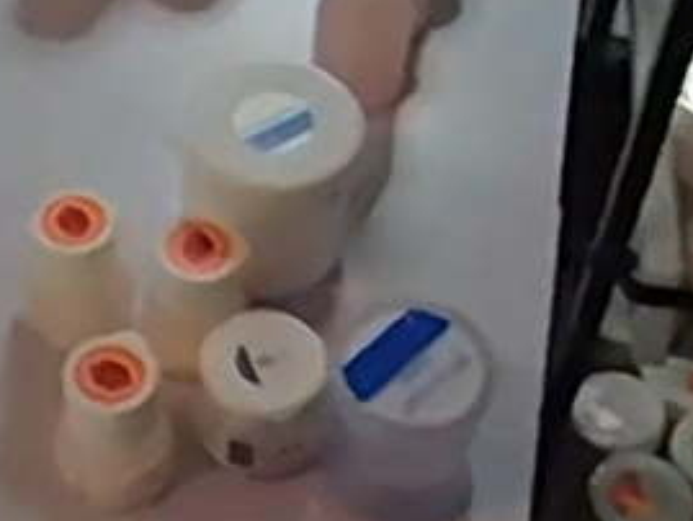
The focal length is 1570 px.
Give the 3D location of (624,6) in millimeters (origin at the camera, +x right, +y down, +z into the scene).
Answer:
(138, -126, 782)

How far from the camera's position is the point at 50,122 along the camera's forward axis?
2.689ft

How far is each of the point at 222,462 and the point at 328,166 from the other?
130 millimetres

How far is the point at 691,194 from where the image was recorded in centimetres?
70.5

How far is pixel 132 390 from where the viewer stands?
610 millimetres

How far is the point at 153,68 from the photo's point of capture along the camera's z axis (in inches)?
33.08

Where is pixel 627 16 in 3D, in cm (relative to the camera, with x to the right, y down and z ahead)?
(13.8, -12.0, 77.7)

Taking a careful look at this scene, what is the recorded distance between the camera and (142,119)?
32.92 inches

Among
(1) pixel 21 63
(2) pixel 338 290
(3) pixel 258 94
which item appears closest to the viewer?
(3) pixel 258 94

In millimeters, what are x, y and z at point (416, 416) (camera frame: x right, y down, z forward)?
(26, 58, 597)

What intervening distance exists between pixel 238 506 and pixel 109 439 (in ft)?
0.197

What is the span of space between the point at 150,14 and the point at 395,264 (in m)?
0.206

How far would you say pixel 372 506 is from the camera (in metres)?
0.647

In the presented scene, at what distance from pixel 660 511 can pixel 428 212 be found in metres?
0.215

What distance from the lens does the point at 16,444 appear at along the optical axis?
25.93 inches

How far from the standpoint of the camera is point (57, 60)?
0.829m

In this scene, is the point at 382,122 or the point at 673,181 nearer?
the point at 673,181

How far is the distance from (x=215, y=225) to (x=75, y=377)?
3.58 inches

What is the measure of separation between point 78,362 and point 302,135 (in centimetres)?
13.9

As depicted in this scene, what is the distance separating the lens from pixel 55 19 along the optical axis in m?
0.830

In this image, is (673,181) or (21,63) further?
(21,63)

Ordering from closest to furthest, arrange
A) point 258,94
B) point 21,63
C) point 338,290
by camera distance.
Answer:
point 258,94, point 338,290, point 21,63

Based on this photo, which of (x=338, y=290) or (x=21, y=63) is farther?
(x=21, y=63)
